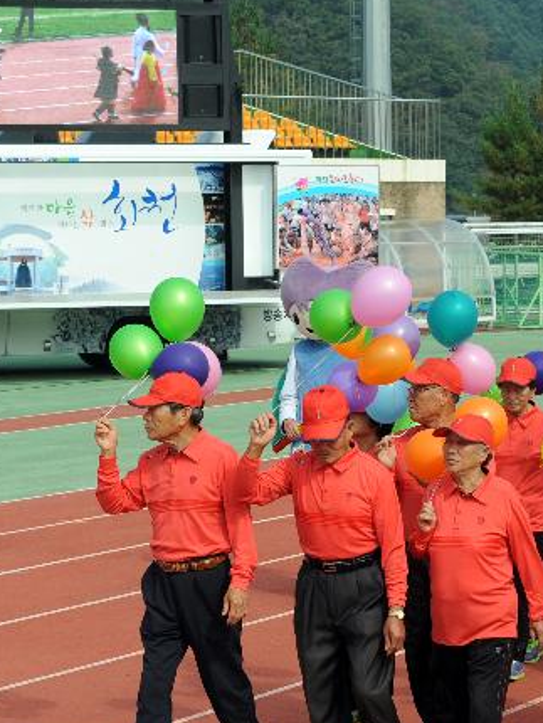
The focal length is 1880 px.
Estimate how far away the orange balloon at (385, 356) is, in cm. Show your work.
Edges: (357, 360), (413, 360)
Physical size ≈ 26.6 cm
Apparent size = 413 - 357 = 56 px
Depth = focal length × physical size / apparent size = 1880 × 26.6 / 56 = 893.0 cm
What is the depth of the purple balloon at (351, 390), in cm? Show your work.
Edges: (334, 368), (369, 405)
Physical size ≈ 24.4 cm
Apparent size = √((369 - 334)² + (405 - 368)²) = 51 px
Depth = focal length × physical size / apparent size = 1880 × 24.4 / 51 = 899.5 cm
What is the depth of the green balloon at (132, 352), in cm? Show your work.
Edges: (148, 325), (116, 373)
Physical size ≈ 26.9 cm
Apparent size = √((148 - 116)² + (373 - 325)²) = 58 px
Depth = focal length × physical size / apparent size = 1880 × 26.9 / 58 = 871.9 cm
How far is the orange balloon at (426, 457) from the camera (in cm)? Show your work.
Edges: (424, 429), (424, 485)
Physical size ≈ 25.6 cm
Apparent size = 485 - 429 = 56 px
Depth = focal length × physical size / apparent size = 1880 × 25.6 / 56 = 859.4 cm
